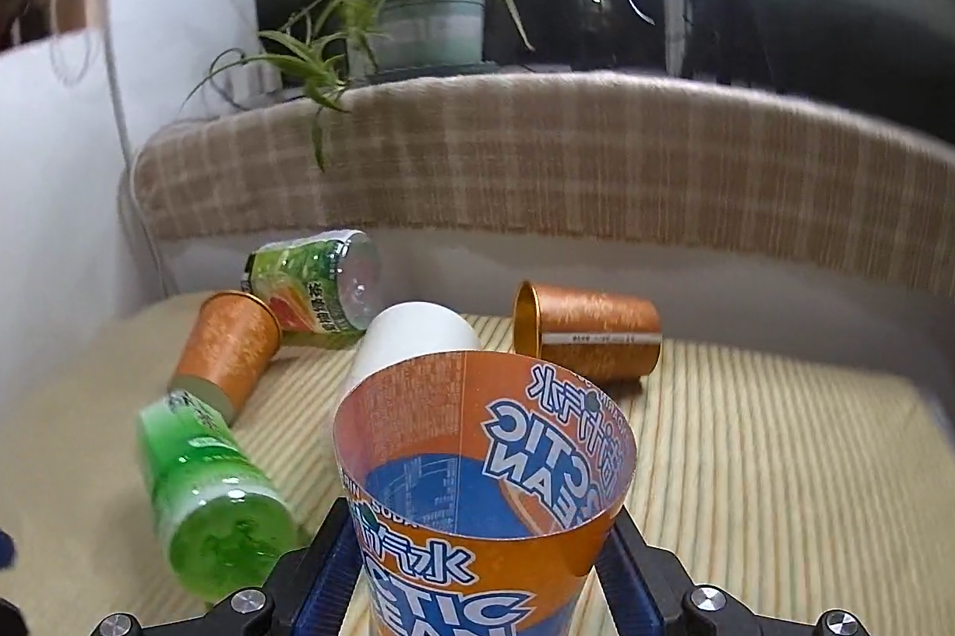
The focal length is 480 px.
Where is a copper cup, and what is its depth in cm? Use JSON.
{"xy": [606, 338], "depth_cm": 27.2}
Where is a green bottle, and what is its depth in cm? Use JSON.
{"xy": [221, 520], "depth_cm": 16.7}
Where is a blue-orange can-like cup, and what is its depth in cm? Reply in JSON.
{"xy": [485, 471], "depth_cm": 13.2}
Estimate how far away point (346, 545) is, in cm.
9.8
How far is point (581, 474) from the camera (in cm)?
11.6
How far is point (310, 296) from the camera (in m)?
0.331
